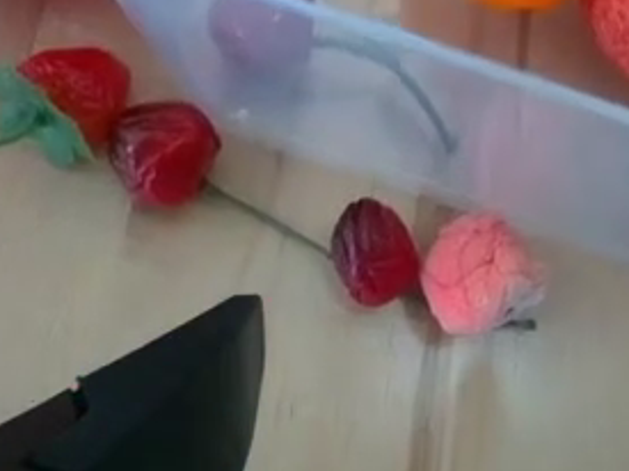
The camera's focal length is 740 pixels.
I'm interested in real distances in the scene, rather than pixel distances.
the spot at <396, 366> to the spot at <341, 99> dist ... 6.7 centimetres
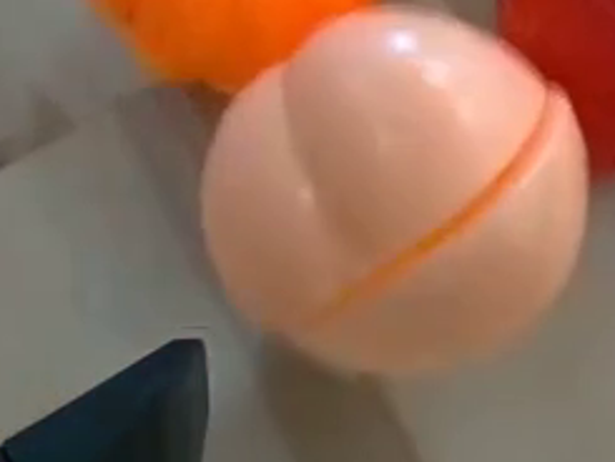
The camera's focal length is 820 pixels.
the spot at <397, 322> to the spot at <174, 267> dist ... 5.5 centimetres
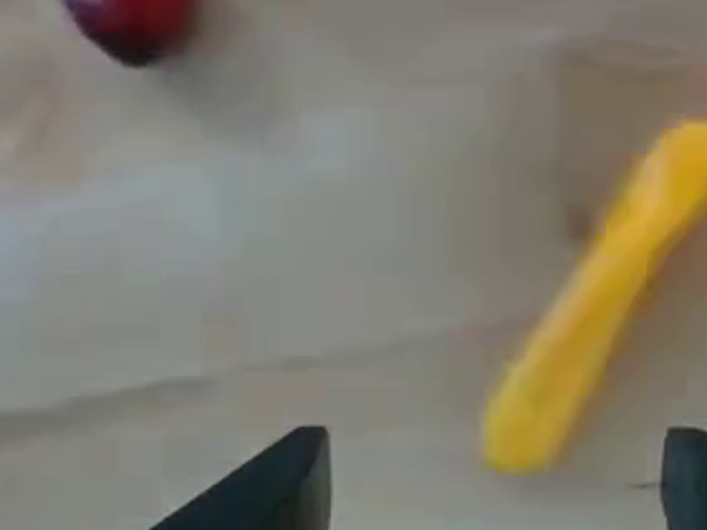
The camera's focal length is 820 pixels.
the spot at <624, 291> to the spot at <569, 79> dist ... 3.5 centimetres
